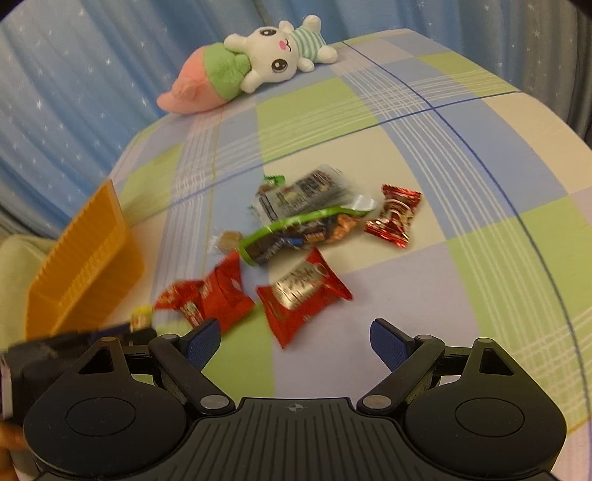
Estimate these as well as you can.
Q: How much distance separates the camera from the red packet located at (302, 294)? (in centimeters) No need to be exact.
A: About 18 cm.
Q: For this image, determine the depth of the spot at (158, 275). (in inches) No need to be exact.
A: About 11 in.
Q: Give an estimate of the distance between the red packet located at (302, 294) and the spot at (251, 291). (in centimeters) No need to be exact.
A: Looks like 7 cm.
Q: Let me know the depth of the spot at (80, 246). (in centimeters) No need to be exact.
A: Looks like 36 cm.
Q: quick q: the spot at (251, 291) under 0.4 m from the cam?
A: yes
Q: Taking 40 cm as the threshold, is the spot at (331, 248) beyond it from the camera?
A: no
